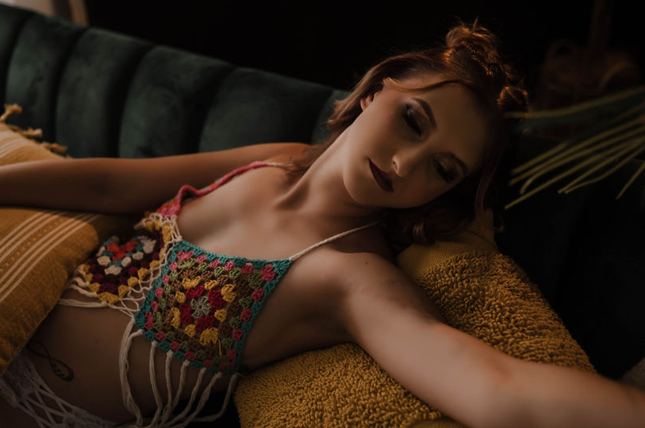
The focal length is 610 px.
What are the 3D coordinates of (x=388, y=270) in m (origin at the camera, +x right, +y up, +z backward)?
(0.10, -0.08, -0.90)

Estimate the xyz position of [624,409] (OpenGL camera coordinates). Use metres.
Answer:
(0.31, -0.20, -0.64)

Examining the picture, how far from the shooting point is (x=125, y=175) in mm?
1166

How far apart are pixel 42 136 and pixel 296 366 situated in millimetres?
1294

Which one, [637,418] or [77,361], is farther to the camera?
[77,361]

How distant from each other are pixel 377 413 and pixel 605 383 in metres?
0.28

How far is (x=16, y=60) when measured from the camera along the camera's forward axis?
1824 mm

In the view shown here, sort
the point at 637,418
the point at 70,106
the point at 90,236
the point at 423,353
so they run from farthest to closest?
the point at 70,106, the point at 90,236, the point at 423,353, the point at 637,418

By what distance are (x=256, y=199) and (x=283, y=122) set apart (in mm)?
350

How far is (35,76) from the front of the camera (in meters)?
1.78

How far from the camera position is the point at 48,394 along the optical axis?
39.4 inches

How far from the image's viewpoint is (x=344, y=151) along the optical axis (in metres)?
1.02

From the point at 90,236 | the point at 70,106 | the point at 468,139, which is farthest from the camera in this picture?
the point at 70,106

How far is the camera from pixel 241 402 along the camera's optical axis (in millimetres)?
970

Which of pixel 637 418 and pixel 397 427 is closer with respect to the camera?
pixel 637 418

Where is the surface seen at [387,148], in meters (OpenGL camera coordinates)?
(0.10, 0.10, -0.95)

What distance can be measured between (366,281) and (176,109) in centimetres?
85

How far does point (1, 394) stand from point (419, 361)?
2.41ft

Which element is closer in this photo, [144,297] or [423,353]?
[423,353]

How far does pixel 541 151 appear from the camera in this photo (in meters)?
1.08

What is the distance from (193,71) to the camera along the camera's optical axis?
1.54m

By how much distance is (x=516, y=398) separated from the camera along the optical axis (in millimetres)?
669

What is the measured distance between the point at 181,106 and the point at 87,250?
528 mm
